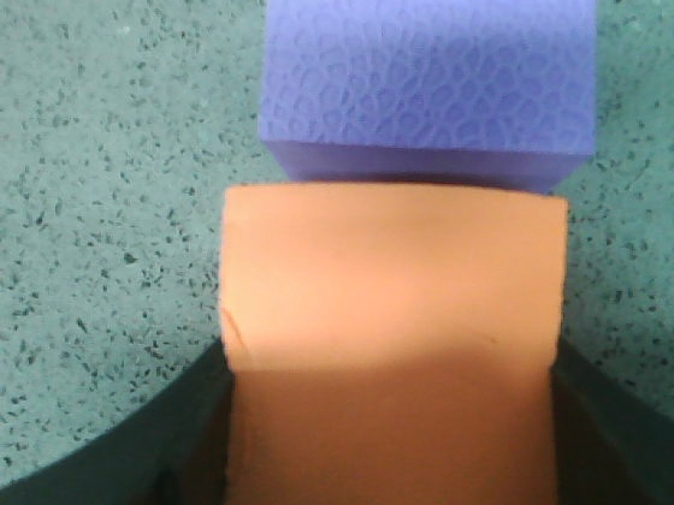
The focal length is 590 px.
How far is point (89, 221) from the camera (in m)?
0.167
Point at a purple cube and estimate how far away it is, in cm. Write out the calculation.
Position in the image: (448, 76)
Endpoints: (264, 80), (593, 80)
Size in the image = 593 - 264 = 329 px
Actual size ≈ 6.0 cm
Depth = focal length * actual size / size in the image = 590 * 6.0 / 329 = 10.8 cm
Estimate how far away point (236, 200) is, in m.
0.098
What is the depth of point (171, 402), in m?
0.087
